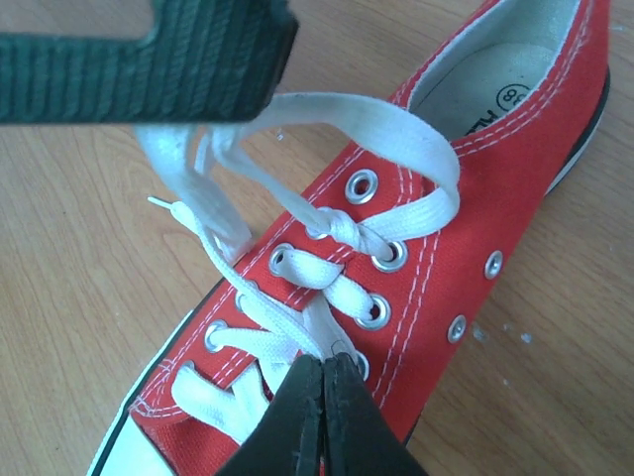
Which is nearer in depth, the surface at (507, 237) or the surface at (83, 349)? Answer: Should be the surface at (507, 237).
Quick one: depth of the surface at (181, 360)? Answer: It's 121 mm away.
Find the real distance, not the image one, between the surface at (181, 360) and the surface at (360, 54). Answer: Straight line: 175 mm.
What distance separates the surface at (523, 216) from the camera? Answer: 107 mm, roughly.
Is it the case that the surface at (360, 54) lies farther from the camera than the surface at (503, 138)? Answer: Yes.
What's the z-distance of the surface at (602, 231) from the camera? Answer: The camera is 140 mm from the surface at (602, 231).
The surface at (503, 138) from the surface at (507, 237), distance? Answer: 27 mm
